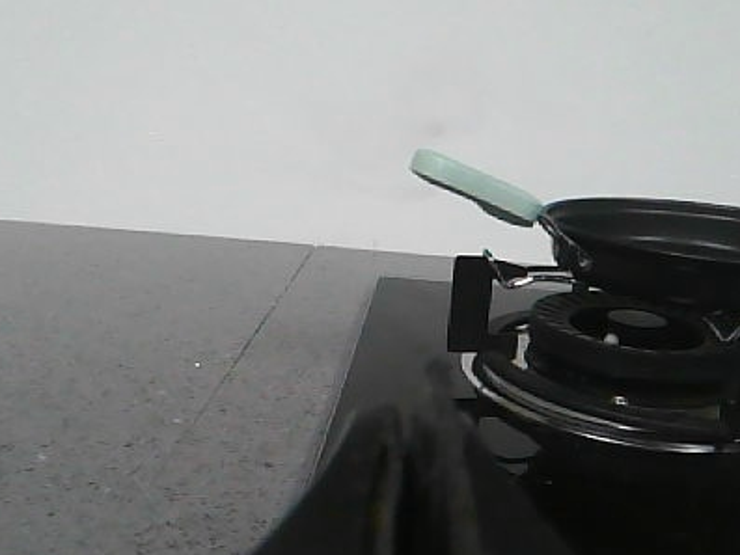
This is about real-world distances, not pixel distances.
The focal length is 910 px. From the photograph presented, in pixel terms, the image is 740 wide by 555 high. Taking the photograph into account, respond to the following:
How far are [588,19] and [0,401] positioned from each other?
1.625ft

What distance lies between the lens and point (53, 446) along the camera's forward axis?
1.270 feet

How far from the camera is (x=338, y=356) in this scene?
505 millimetres

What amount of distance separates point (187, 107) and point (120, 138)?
62mm

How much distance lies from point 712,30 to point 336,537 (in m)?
0.691

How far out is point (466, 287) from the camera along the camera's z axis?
453mm

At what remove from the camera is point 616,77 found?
0.702 m

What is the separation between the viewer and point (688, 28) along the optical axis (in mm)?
687

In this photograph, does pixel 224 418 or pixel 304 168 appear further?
pixel 304 168

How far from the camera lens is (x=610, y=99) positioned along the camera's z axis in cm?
70.7

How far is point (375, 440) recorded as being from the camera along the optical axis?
0.111m

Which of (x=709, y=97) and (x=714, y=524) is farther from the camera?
(x=709, y=97)

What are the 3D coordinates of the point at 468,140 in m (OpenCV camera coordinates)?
(0.079, -0.110, 0.726)

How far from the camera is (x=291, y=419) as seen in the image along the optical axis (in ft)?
1.378

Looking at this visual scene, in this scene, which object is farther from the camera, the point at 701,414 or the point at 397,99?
the point at 397,99

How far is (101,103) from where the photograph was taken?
0.744m

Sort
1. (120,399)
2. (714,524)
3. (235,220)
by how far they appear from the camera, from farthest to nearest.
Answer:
1. (235,220)
2. (120,399)
3. (714,524)

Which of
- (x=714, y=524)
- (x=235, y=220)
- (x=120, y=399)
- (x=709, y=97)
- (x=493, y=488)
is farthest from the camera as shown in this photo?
(x=235, y=220)

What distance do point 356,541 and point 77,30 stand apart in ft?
2.356

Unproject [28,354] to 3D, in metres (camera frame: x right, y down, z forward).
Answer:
(-0.177, 0.040, 0.488)

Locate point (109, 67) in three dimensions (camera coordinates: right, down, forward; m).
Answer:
(-0.205, -0.166, 0.735)

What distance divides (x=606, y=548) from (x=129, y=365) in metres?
0.264

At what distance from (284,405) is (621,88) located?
412 mm
